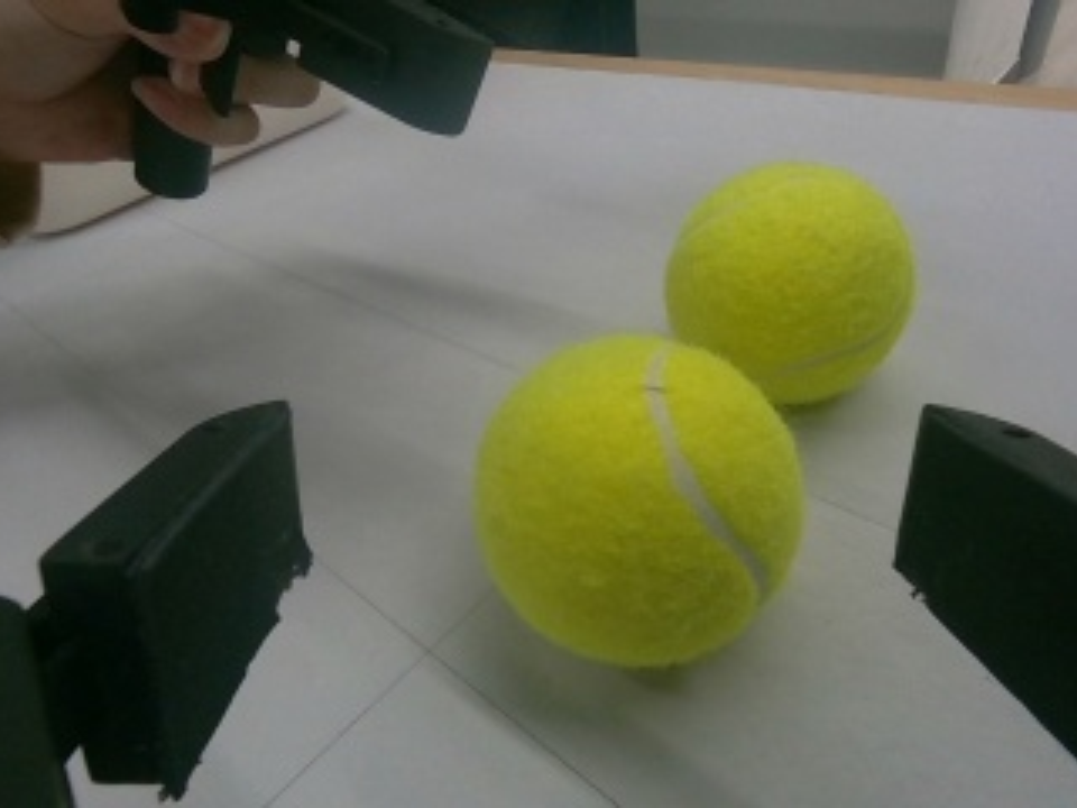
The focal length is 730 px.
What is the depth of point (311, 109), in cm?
49.0
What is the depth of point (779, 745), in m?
0.141
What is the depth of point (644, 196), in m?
0.345
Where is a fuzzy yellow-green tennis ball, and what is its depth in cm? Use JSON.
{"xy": [637, 462], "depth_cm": 12.4}
